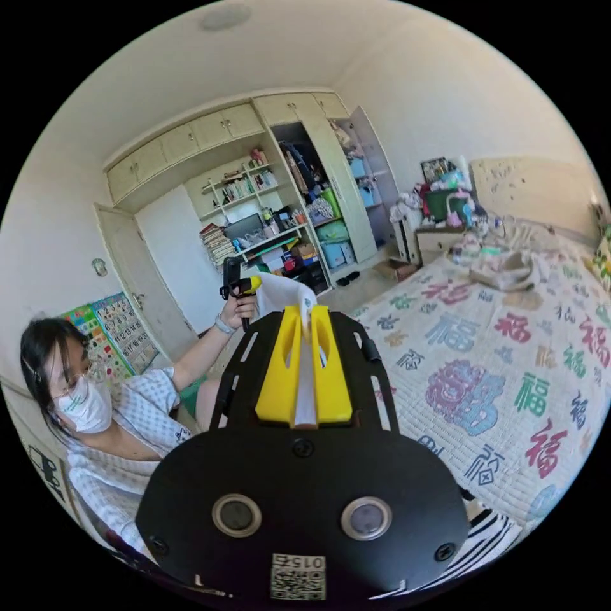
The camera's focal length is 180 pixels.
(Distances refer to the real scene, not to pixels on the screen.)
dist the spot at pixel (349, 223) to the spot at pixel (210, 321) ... 254.6 centimeters
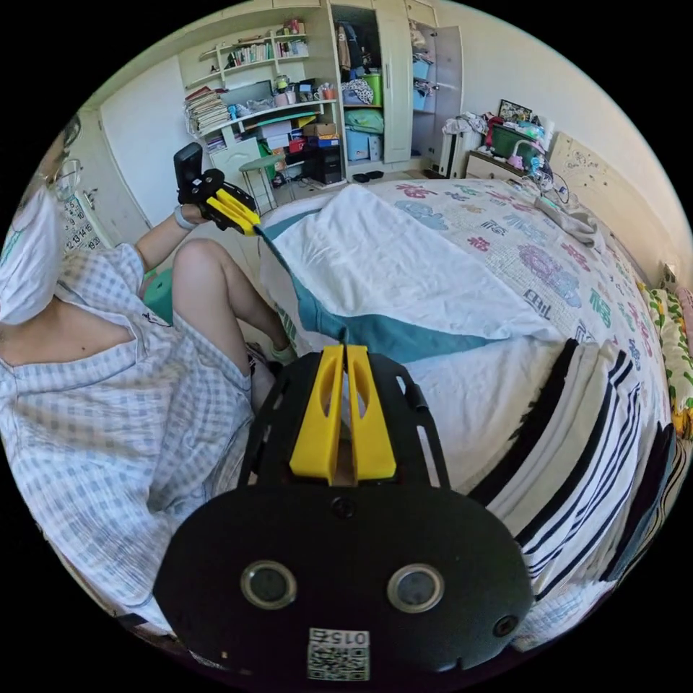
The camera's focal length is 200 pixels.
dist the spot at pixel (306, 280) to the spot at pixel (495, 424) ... 33.4 centimeters
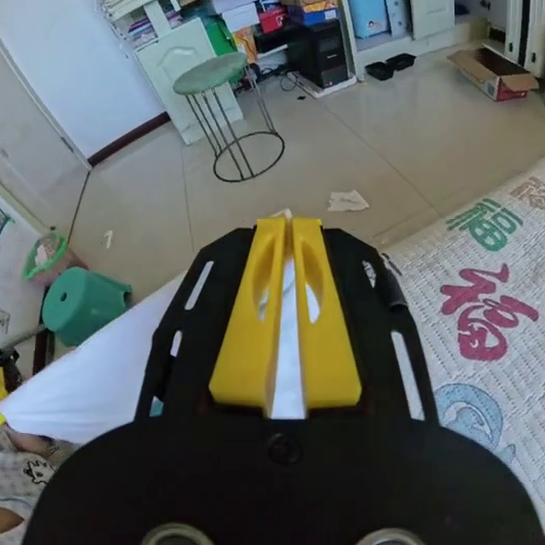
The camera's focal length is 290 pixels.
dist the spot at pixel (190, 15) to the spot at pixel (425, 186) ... 156.4 centimeters
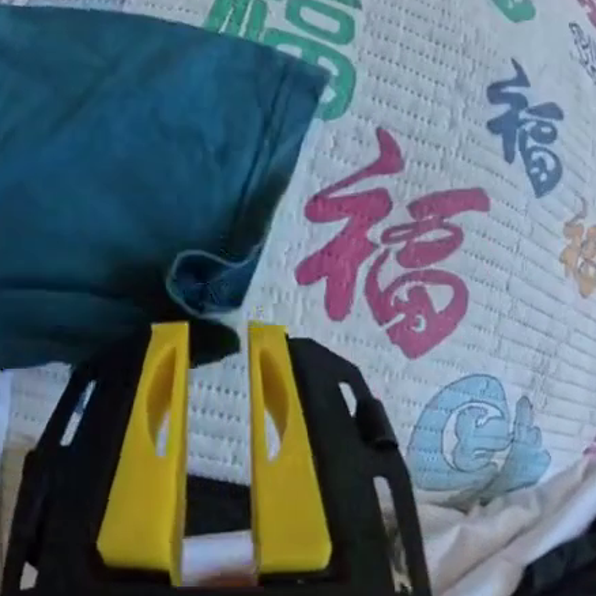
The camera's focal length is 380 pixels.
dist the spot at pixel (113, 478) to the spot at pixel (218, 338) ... 12.9 centimeters
